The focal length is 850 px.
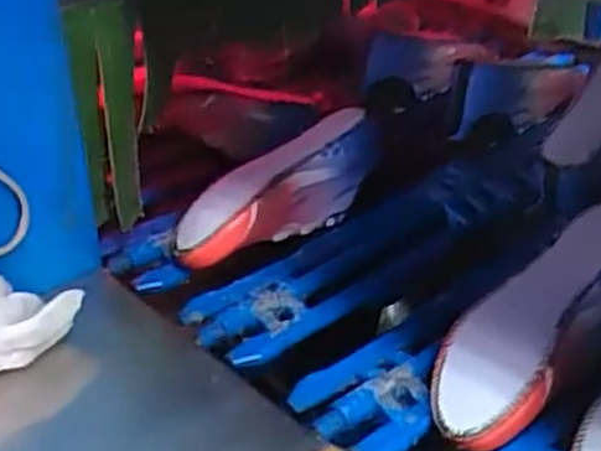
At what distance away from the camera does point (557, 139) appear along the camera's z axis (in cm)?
85.9

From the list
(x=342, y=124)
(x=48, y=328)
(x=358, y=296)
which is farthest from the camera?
(x=342, y=124)

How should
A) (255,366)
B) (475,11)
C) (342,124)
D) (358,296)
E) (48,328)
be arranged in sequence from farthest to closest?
1. (475,11)
2. (342,124)
3. (358,296)
4. (255,366)
5. (48,328)

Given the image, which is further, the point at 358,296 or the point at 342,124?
the point at 342,124

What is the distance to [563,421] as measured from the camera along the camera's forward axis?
60.3 centimetres

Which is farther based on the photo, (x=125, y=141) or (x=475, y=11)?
(x=475, y=11)

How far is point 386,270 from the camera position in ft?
2.53

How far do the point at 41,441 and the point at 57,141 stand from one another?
25.5 cm

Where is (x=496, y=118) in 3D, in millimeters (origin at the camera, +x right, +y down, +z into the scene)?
(218, -119, 956)

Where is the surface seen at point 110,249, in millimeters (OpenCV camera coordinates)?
(-178, 23, 791)

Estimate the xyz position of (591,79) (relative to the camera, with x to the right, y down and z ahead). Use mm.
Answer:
(301, -150, 890)

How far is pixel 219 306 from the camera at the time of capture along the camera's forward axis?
0.72m

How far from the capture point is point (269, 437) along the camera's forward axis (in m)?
0.55

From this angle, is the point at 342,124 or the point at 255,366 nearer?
the point at 255,366

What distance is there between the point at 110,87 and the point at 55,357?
256 millimetres

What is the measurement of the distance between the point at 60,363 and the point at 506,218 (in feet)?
1.50

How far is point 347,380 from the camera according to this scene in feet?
2.10

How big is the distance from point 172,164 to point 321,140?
21.1 centimetres

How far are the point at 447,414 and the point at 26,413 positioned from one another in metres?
0.31

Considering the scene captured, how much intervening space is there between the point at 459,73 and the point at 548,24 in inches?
10.94

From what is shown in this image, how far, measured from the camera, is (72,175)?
69.2 centimetres

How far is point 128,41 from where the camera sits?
725 mm

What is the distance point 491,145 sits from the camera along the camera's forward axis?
3.211 ft
